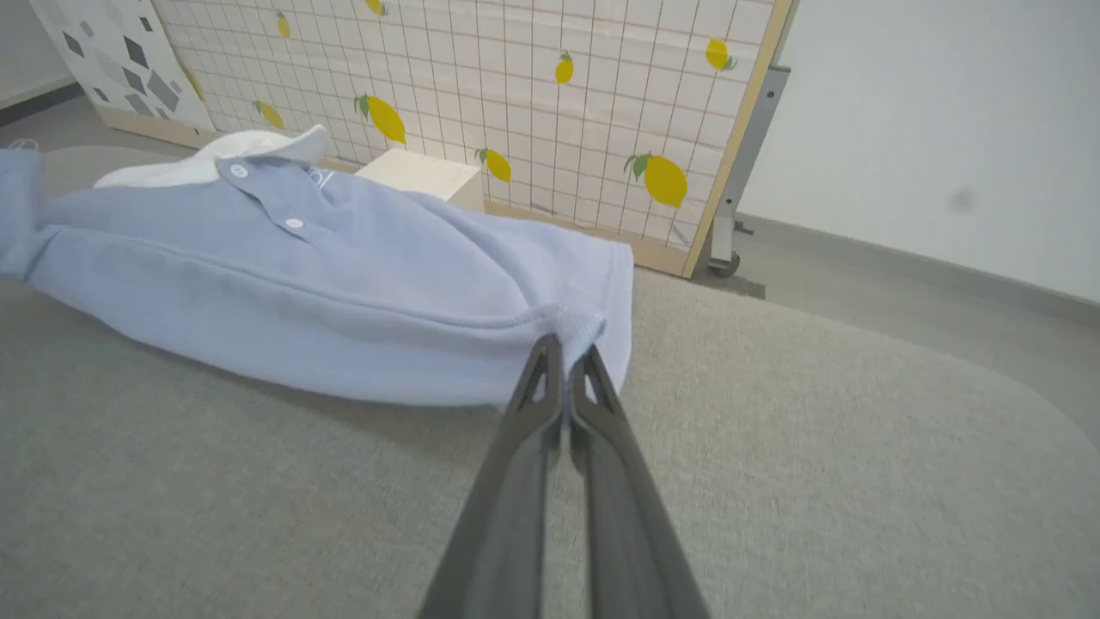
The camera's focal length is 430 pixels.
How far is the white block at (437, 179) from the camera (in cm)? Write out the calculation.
Real span ≈ 24.1 cm
Edges: (370, 163), (482, 191)
Span in pixels = √((482 − 370)² + (191 − 163)²) = 115 px
Depth = focal length × real span / span in pixels = 430 × 24.1 / 115 = 90.1 cm
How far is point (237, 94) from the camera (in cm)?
98.9
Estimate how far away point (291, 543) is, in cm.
18.7
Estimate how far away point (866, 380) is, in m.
0.29
